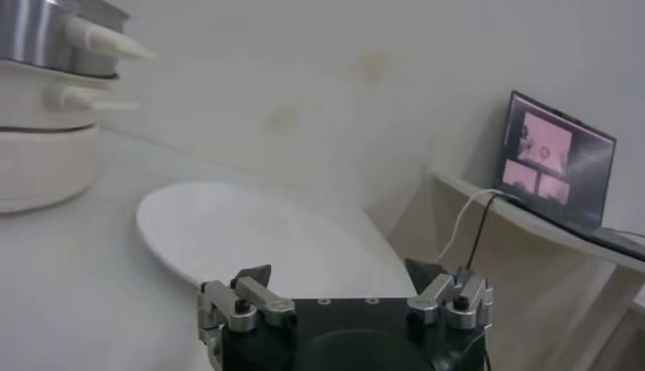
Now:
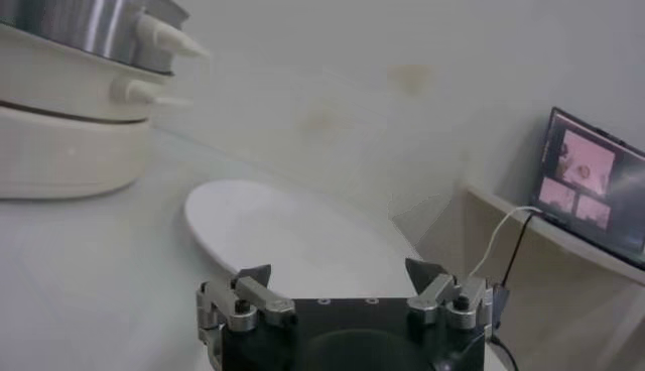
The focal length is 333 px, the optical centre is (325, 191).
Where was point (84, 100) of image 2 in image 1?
[15, 111]
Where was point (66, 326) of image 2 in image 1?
[1, 349]
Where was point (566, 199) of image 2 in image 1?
[529, 179]
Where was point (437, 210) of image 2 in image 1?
[407, 197]
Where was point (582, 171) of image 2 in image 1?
[542, 152]
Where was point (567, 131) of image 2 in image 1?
[527, 113]
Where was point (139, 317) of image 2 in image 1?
[87, 331]
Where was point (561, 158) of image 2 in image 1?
[522, 140]
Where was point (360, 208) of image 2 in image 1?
[331, 200]
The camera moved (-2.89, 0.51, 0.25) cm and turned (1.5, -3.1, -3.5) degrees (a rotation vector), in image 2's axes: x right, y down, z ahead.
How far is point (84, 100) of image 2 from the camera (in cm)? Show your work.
Same point in image 1: (15, 111)
Lens distortion: small
With the camera's turn undone = (15, 111) rotated by (-1.5, 3.1, 3.5) degrees = (54, 106)
Disparity in x = 54 − 84 = -30 px
Pixels from centre = 54 − 325 = -271 px
Depth = (focal length × move right − pixels from centre × move ahead) / disparity = (333 × (-2.89) − (-271) × 0.25) / (-30) = (-962.37 − (-67.75)) / (-30) = -894.62 / (-30) = 29.8 cm
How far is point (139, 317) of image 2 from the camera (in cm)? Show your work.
Same point in image 1: (87, 331)
Lens distortion: small
With the camera's turn undone = (87, 331) rotated by (-1.5, 3.1, 3.5) degrees = (103, 322)
Disparity in x = 103 − 139 = -36 px
Pixels from centre = 103 − 325 = -222 px
Depth = (focal length × move right − pixels from centre × move ahead) / disparity = (333 × (-2.89) − (-222) × 0.25) / (-36) = (-962.37 − (-55.5)) / (-36) = -906.87 / (-36) = 25.2 cm
